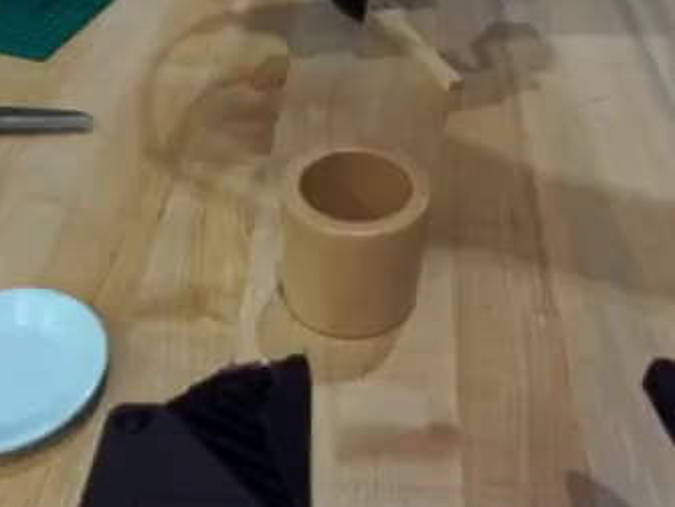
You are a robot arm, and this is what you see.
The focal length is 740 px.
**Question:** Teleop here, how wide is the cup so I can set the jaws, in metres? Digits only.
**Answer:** 0.052

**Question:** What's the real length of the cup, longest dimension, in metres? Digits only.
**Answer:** 0.077

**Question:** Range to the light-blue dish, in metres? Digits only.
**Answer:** 0.285

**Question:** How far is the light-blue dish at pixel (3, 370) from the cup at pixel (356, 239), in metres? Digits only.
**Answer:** 0.146

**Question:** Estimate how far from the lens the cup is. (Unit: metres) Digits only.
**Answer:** 0.264

